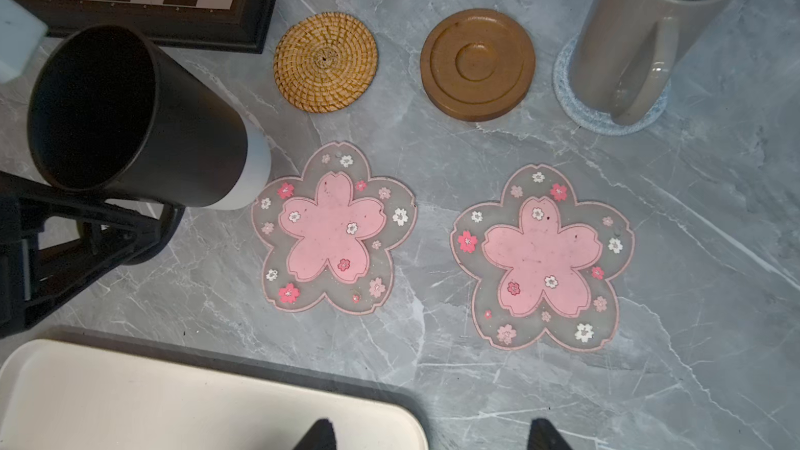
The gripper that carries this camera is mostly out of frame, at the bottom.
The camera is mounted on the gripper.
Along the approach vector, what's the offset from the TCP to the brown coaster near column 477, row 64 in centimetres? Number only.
30.7
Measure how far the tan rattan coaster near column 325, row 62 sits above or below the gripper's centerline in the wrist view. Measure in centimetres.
up by 8.1
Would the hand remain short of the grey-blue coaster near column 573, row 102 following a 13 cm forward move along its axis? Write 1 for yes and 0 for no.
1
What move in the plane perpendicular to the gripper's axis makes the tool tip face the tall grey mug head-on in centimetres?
right by 14.0, up by 10.5
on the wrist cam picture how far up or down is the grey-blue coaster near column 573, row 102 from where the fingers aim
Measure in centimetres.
up by 5.1
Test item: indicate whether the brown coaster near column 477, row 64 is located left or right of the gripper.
right
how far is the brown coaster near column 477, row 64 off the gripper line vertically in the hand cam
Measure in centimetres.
up by 8.0
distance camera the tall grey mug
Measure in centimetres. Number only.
22.2
